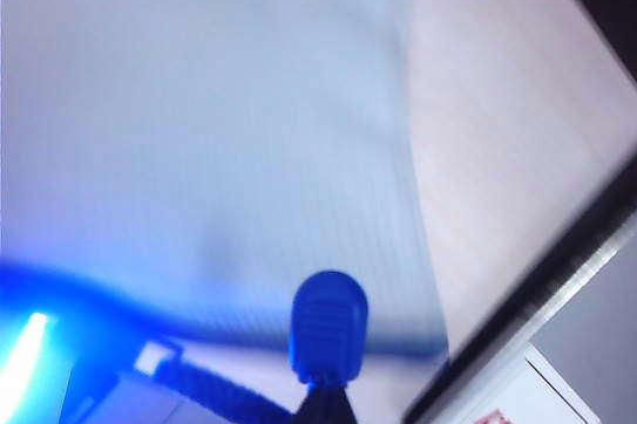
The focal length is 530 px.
[request] How far ahead of the fingertips, in the direction they point, is the file bag located at 198,121?
[reply] 17.6 cm
[request] In this picture, the file bag located at 198,121 is left of the gripper or right?
[reply] Left
[request] Give the lateral move that would center the gripper on the silver laptop located at 634,355.
[reply] 16.9 cm to the right
[request] Along the gripper's pointing direction, how far is the fingertip plane from the silver laptop located at 634,355?
[reply] 18.3 cm
